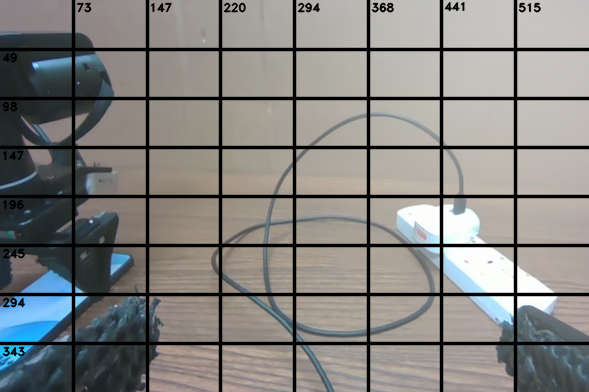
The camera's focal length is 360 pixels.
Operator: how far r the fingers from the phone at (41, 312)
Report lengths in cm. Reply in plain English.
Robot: The phone at (41, 312) sits 36.7 cm from the gripper's fingertips.
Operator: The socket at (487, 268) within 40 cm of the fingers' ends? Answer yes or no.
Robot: yes
